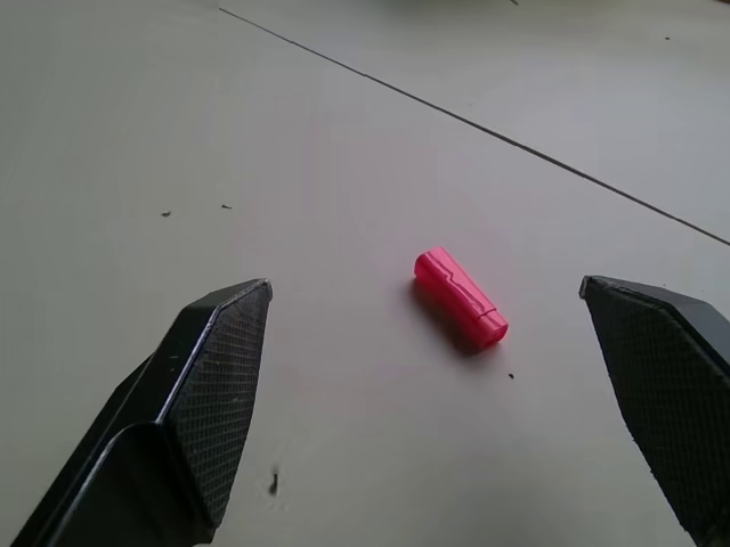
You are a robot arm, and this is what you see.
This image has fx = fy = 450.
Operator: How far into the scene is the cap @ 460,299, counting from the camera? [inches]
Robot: That's 5 in.
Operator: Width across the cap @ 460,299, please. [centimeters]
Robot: Best guess: 1 cm.
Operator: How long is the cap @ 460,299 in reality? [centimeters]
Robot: I'd put the cap @ 460,299 at 4 cm.
